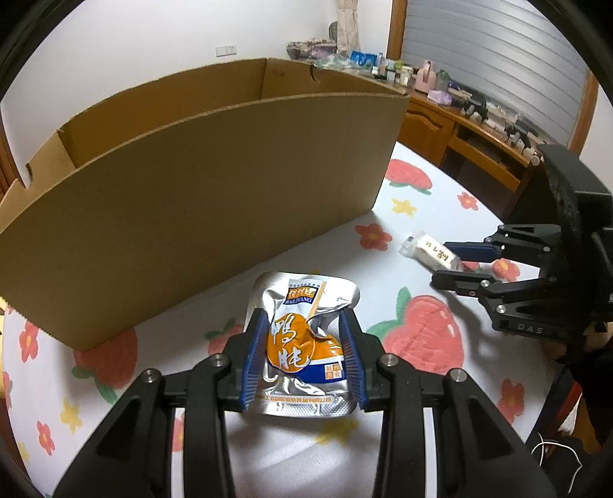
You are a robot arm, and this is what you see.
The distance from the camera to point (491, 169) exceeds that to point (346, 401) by 71 centimeters.
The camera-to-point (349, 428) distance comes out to 11 centimeters.
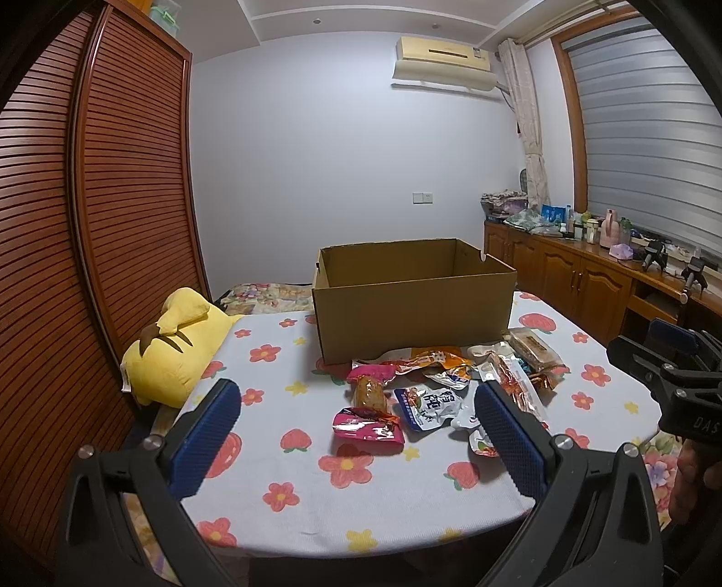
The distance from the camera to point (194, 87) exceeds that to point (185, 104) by 66 centimeters.
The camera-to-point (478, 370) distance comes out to 35 centimeters.
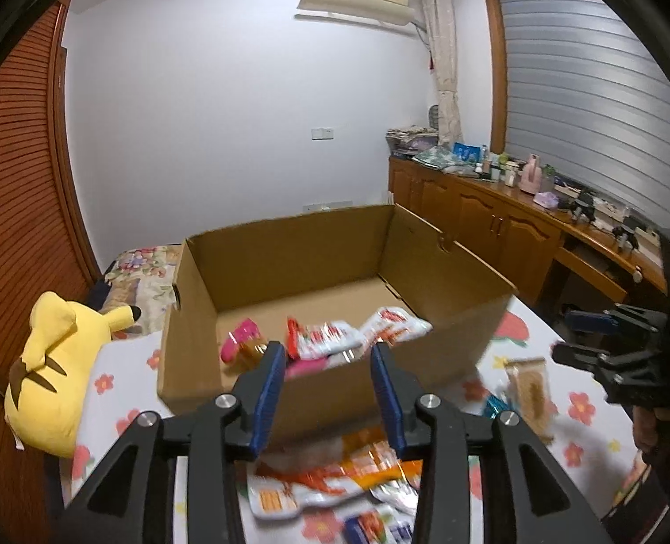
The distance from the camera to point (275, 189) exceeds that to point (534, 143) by 69 centimeters.
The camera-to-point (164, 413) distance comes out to 23 centimeters.
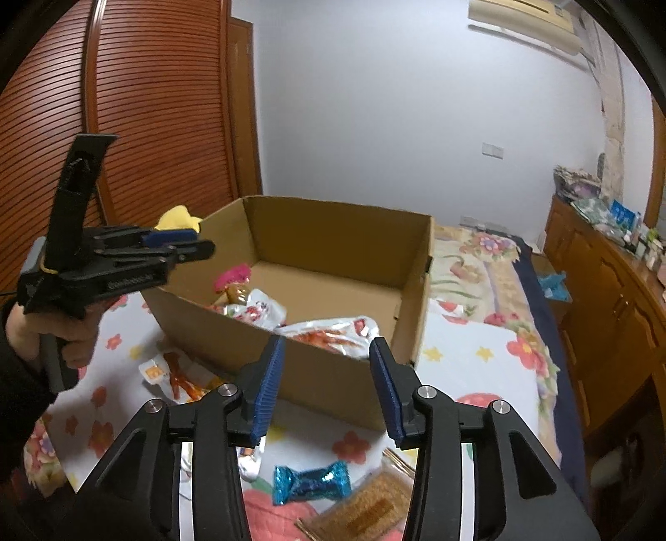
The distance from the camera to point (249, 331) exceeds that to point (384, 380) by 8 centimeters.
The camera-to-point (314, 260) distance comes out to 42 centimeters.
